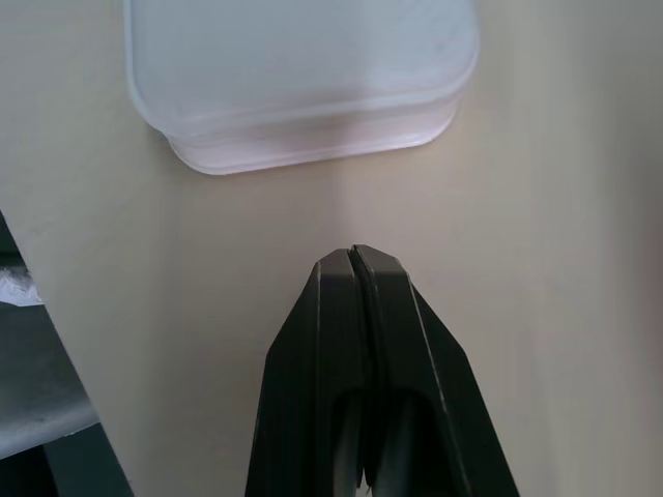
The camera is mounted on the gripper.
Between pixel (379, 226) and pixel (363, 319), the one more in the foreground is pixel (363, 319).
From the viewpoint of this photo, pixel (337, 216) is 113 millimetres away.
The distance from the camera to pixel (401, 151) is 118 millimetres.
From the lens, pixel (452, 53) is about 95 millimetres away.
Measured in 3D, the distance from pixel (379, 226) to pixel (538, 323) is 48 millimetres.
